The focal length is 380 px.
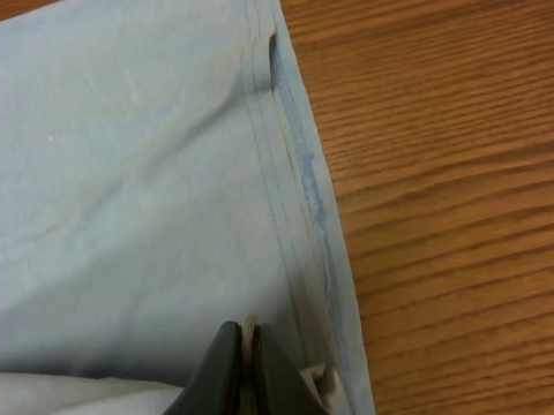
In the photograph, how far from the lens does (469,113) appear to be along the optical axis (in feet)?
0.672

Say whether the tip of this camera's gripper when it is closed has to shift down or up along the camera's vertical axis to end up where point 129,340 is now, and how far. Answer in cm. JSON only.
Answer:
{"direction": "down", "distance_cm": 3.7}

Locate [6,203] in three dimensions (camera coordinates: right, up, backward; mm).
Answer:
(-160, 2, -208)

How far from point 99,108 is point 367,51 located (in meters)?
0.158

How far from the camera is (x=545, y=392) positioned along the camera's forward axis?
0.185 meters

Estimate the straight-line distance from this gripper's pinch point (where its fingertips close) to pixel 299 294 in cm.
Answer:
10.3

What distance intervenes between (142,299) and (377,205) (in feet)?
0.443

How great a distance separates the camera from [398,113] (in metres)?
0.206

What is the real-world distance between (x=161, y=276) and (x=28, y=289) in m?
0.079

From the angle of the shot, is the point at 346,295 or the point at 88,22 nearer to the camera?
the point at 346,295

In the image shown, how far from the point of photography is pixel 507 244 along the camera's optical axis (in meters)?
0.195

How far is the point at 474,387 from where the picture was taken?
186mm

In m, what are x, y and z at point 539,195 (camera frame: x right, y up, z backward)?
(0.131, 0.006, -0.198)

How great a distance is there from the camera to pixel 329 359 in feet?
0.624

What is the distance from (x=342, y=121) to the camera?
0.679 ft

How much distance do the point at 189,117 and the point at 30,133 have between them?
99 millimetres

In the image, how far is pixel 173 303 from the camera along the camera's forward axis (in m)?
0.196

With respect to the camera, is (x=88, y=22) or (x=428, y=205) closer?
(x=428, y=205)

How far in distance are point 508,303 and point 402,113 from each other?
10.9 centimetres

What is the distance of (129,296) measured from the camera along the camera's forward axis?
0.198 metres

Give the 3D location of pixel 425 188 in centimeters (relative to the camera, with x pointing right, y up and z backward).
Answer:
(7.6, 1.0, -20.0)

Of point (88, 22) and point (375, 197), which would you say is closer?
point (375, 197)

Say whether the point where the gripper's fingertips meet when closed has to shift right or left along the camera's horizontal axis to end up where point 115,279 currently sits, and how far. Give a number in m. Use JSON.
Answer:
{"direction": "left", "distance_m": 0.081}

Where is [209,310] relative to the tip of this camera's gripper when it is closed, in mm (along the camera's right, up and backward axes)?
(-28, -20, -101)

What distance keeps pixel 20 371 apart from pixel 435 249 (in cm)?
23.2
